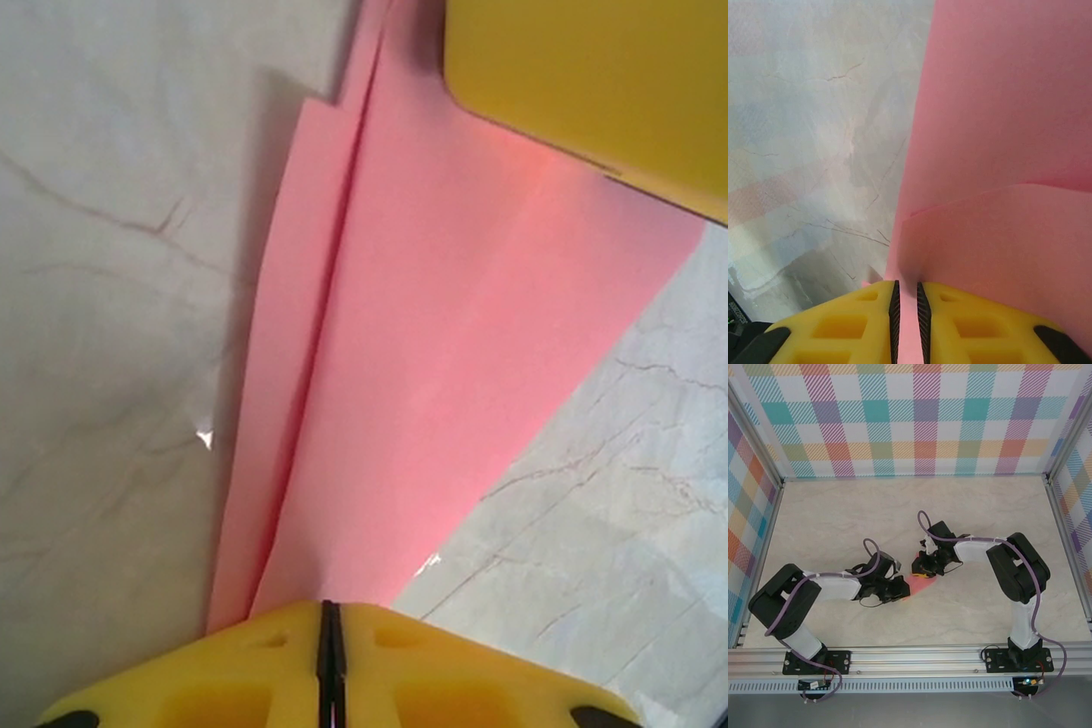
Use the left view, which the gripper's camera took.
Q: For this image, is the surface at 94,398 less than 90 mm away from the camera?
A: yes
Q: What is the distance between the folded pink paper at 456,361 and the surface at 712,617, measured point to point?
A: 208 mm
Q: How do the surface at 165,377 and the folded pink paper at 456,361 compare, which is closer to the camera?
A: the surface at 165,377
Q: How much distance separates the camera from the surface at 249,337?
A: 74 mm
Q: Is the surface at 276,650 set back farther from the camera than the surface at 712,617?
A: no
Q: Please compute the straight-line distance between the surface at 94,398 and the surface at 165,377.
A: 8 mm
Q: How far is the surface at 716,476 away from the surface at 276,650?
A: 174 mm
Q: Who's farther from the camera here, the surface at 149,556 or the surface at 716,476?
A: the surface at 716,476
